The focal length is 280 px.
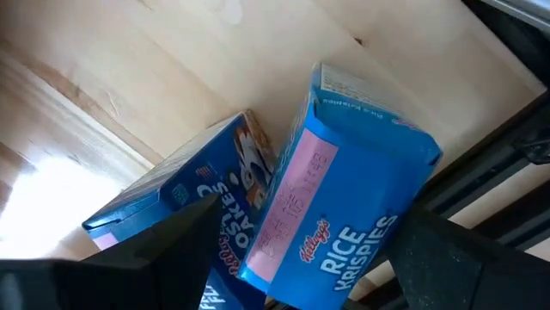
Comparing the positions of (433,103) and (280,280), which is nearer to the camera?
(280,280)

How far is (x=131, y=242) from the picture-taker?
64 millimetres

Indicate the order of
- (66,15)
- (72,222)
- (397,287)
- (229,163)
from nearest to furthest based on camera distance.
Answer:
(229,163) → (66,15) → (397,287) → (72,222)

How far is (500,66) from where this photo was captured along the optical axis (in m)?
0.170

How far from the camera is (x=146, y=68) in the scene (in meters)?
0.209

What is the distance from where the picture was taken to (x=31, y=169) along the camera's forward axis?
268 mm

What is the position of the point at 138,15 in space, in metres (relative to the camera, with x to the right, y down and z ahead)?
(-0.098, -0.100, 0.195)

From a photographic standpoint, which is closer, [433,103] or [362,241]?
[362,241]

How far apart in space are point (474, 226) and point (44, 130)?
0.371 metres

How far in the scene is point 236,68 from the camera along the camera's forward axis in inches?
7.79

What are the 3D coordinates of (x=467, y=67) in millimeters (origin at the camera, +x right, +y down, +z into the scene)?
(119, -56, 173)

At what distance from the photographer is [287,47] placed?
0.187m

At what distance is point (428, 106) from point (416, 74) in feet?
0.076

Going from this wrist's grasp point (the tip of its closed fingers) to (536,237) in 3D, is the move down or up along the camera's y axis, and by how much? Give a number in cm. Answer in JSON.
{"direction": "down", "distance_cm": 3.7}

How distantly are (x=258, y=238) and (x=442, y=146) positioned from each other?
162mm

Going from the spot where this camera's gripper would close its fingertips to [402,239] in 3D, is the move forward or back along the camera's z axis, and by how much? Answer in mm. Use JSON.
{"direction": "back", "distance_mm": 23}

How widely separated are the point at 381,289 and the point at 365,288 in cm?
1.4

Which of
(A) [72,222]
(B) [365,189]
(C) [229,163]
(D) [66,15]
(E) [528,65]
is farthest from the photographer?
(A) [72,222]

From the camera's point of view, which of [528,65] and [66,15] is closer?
[528,65]

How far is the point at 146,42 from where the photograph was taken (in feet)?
0.661

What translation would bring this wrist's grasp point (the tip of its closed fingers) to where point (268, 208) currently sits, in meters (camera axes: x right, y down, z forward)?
(-0.013, -0.002, -0.019)

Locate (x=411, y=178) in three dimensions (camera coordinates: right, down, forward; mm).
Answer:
(37, 6, 75)

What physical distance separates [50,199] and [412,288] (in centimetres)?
33.5

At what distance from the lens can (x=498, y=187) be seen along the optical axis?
0.196m

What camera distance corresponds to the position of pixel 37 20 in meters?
0.209

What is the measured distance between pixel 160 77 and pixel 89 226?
5.29 inches

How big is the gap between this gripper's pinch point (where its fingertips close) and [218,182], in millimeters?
42
